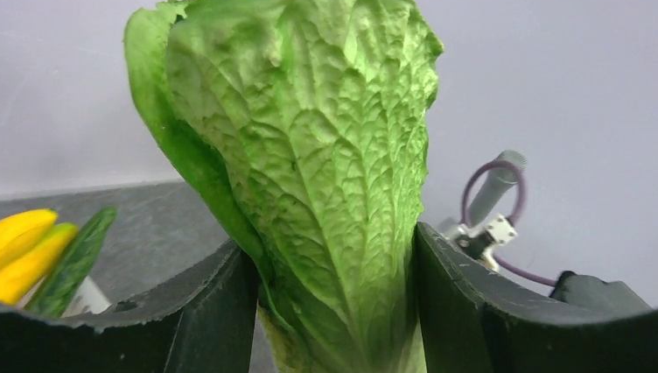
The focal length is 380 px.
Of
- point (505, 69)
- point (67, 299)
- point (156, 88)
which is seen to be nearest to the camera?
point (156, 88)

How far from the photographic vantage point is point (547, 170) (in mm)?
724

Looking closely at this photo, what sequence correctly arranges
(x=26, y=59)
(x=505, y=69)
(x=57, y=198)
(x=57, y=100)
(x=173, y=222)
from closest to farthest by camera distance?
(x=26, y=59)
(x=57, y=100)
(x=57, y=198)
(x=173, y=222)
(x=505, y=69)

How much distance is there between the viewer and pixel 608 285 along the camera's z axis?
0.263 metres

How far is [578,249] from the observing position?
0.704 m

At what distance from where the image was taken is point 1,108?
19.89 inches

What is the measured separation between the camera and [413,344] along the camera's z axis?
0.121 m

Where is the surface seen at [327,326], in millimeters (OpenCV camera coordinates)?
(0, 39, 107)

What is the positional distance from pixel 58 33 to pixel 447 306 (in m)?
0.597

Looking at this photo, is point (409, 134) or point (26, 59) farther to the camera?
point (26, 59)

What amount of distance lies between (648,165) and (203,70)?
0.802 metres

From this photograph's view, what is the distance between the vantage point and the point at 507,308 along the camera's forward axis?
0.067m

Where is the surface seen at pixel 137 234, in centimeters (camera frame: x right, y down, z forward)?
(-31.2, 7.8, 62.7)

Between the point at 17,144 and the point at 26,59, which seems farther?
the point at 17,144

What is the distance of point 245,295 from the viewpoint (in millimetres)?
110

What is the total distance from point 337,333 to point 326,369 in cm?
1.5

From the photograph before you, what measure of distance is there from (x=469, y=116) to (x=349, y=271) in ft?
2.543

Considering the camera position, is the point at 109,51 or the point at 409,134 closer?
the point at 409,134

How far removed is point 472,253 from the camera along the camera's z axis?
0.288m

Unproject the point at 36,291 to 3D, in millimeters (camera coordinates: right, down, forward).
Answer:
(-245, 88, 324)

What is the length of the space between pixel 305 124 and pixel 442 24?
0.833 meters

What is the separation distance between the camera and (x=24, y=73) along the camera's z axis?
19.62 inches

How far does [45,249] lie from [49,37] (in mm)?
314
